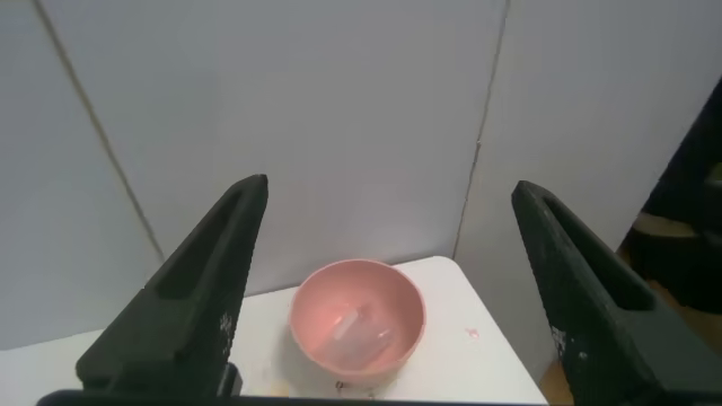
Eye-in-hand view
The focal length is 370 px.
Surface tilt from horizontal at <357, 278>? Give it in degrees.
approximately 65°
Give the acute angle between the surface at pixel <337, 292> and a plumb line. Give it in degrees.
approximately 32°
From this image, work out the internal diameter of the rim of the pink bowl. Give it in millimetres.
approximately 136 mm
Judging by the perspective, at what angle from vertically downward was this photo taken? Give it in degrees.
approximately 52°
